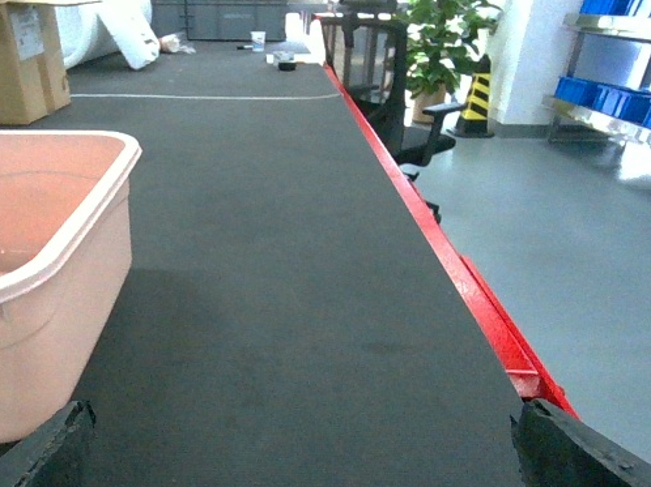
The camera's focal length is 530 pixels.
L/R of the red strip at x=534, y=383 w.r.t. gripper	Right
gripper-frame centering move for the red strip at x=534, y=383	9.1 in right, 8.8 in down
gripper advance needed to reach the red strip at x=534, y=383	11.2 in
